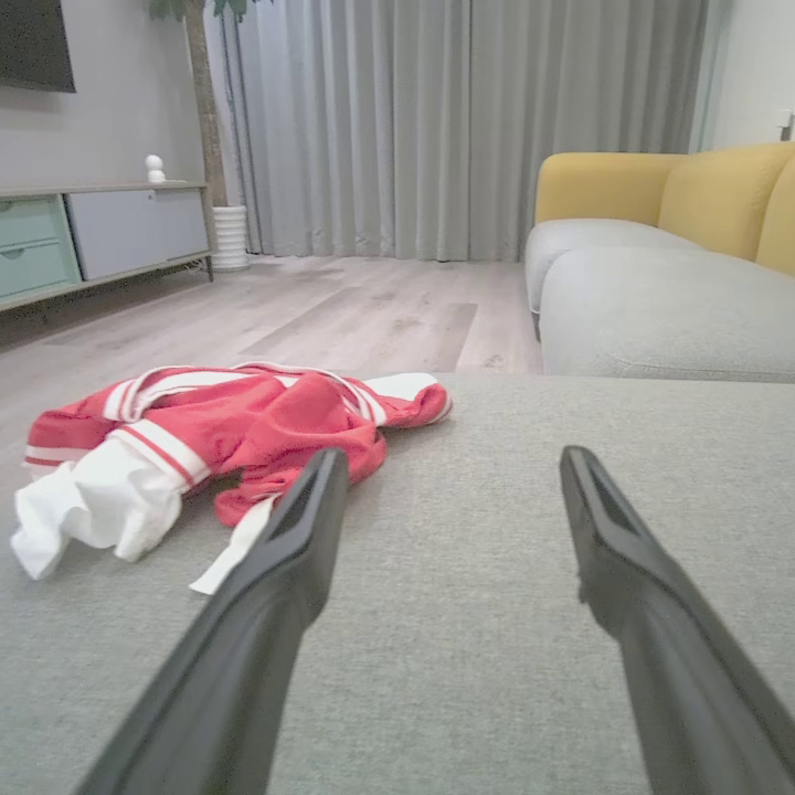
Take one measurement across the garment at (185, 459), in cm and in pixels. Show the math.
Real size ≈ 23.8 cm
Endpoints: (30, 484), (440, 419)
Size in the image = √((440 − 30)² + (484 − 419)²) = 415 px
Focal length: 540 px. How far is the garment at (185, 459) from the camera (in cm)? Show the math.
Distance = focal length × real size ÷ size in the image = 540 × 23.8 ÷ 415 = 31.0 cm
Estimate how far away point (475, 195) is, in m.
3.577
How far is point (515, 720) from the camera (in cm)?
19.4
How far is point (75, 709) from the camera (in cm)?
19.9
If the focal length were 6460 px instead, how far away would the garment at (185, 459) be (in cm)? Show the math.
Distance = focal length × real size ÷ size in the image = 6460 × 23.8 ÷ 415 = 370.5 cm
